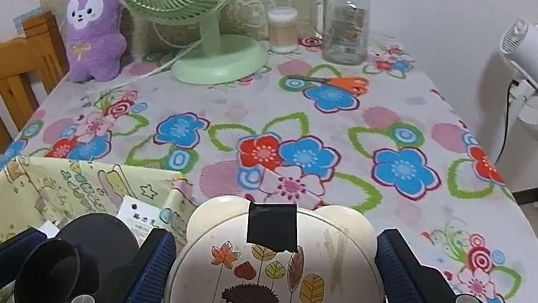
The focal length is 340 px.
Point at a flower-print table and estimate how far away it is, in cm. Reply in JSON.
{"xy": [388, 122], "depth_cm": 43.4}
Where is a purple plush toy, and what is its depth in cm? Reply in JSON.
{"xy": [93, 28], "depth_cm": 53.2}
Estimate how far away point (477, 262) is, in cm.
26.3
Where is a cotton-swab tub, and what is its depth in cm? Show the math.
Position in the image: (282, 30)
Endpoints: (282, 6), (282, 53)
Size in pixels = 53 - 6 = 47 px
Actual size: about 8.7 cm
Distance from the camera = focal length * actual size / size in pixels = 340 * 8.7 / 47 = 62.9 cm
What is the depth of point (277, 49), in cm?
61.4
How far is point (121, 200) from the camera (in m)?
0.261
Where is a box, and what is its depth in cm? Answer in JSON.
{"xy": [69, 189], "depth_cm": 26.6}
